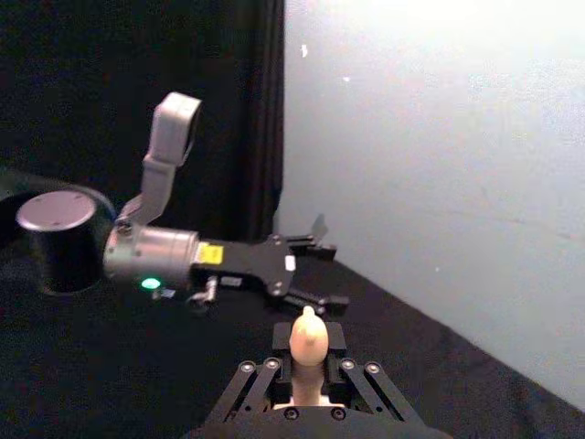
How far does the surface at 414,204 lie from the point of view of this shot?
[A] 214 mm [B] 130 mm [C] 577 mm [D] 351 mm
C
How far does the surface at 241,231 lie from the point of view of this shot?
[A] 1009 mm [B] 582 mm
A
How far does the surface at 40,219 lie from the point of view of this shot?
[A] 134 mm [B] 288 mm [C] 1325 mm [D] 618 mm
B
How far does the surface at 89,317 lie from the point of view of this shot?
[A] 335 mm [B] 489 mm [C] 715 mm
B
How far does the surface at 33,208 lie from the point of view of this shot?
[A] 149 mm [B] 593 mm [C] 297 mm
C
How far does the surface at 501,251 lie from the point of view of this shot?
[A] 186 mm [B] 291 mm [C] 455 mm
C
